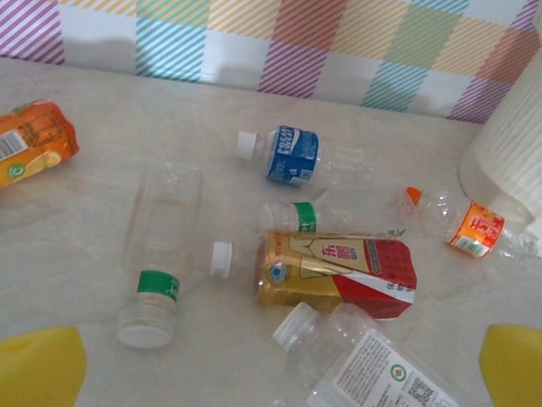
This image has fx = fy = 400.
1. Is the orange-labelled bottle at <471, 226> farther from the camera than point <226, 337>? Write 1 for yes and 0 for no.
1
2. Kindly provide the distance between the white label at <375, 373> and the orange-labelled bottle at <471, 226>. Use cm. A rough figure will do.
About 23 centimeters, straight-line.
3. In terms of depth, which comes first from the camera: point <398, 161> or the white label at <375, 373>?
The white label at <375, 373>, by the look of it.
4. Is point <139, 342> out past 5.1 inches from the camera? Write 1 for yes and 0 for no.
1
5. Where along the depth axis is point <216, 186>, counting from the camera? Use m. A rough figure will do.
Approximately 0.45 meters.
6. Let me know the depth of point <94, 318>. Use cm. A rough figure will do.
32 centimeters or so.
